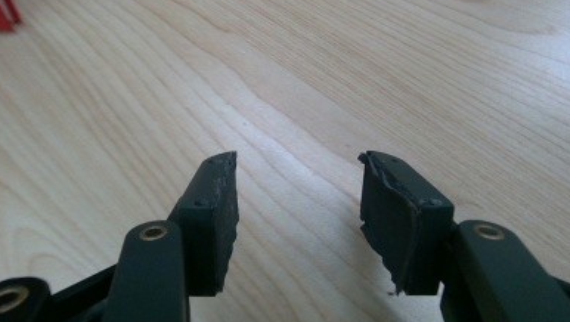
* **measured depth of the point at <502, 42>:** 5.9 inches
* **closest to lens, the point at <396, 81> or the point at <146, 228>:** The point at <146, 228>
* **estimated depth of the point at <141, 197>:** 5.1 inches
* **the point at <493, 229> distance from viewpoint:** 2.7 inches
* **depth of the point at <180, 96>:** 5.9 inches
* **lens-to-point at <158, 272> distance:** 2.1 inches
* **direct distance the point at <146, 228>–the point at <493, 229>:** 2.8 inches
